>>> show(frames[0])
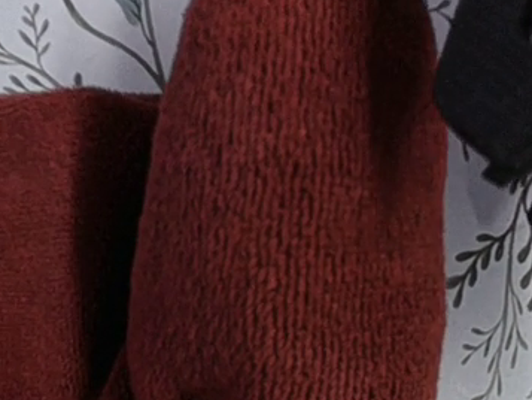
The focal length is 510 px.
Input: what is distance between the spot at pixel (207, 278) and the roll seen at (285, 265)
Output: 1.1cm.
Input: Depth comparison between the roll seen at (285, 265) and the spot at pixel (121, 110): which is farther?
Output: The spot at pixel (121, 110).
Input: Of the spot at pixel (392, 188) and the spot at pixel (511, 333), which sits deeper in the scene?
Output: The spot at pixel (511, 333).
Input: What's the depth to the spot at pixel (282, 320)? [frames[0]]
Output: 6.4cm.
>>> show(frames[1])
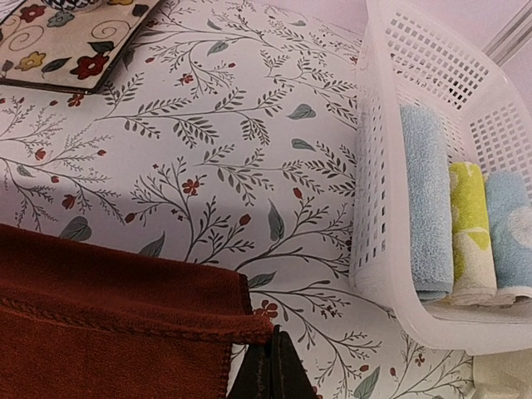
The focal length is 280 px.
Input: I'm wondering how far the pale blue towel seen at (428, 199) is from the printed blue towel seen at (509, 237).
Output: 12.1cm.
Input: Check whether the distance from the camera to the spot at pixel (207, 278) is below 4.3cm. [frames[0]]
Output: No.
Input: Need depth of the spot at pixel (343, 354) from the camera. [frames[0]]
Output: 6.4cm.
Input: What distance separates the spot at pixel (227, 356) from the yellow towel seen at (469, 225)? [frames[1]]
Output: 21.9cm.
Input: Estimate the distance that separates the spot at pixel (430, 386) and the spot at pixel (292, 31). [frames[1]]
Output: 42.4cm.
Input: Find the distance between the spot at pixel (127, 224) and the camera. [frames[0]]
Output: 11.1cm.
